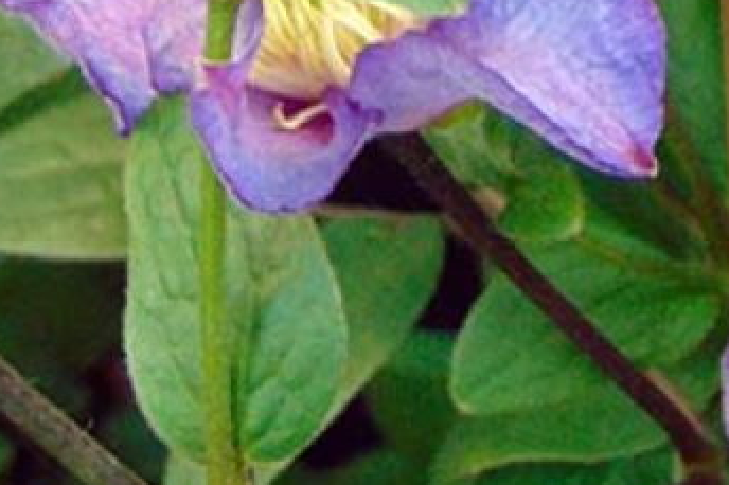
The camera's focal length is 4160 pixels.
[request] When you look at this photo, can you tell me which of the two, the clematis flower petal @ [537, 49] or pixel [22, 187], is positioned farther away from the camera that took it?
[A] the clematis flower petal @ [537, 49]
[B] pixel [22, 187]
[reply] [B]
[request] Less than 0.74 metres from the camera: is that where pixel [327, 24] is?
[A] Yes
[B] No
[reply] [A]
[request] I want to know how far pixel [687, 221] is from the camera.
[A] 0.636 metres
[B] 0.422 metres
[C] 0.958 metres
[reply] [B]
[request] distance camera pixel [634, 295]
[A] 0.638 metres
[B] 0.412 metres
[reply] [B]
[request] From pixel [687, 221], how far is pixel [327, 24]?
[A] 0.155 metres
[B] 0.333 metres
[C] 0.072 metres
[reply] [C]
